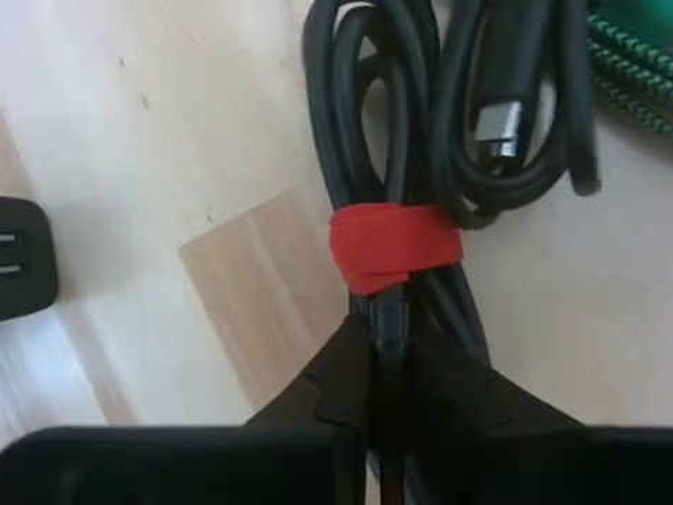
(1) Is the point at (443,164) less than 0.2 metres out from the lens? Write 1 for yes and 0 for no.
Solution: 1
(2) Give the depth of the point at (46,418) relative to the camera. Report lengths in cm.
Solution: around 12.7 centimetres
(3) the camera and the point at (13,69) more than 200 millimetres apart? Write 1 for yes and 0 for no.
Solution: 0
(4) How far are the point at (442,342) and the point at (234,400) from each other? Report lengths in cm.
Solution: around 6.0 centimetres
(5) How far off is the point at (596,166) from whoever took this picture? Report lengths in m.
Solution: around 0.077 metres
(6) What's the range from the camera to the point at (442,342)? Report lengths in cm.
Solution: around 8.7 centimetres
